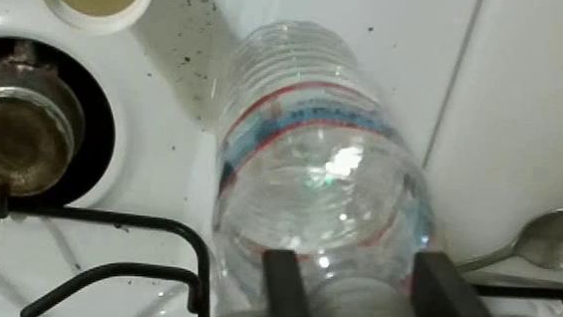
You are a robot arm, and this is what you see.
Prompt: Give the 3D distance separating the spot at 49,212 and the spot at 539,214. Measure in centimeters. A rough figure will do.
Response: About 27 centimeters

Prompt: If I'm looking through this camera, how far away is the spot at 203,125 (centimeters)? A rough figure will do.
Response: About 40 centimeters

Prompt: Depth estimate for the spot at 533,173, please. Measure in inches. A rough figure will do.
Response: About 16 inches

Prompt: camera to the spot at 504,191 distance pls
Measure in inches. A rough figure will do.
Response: About 16 inches

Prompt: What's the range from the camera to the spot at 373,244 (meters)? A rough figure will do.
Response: About 0.18 meters

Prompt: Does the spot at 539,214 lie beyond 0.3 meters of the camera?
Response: Yep

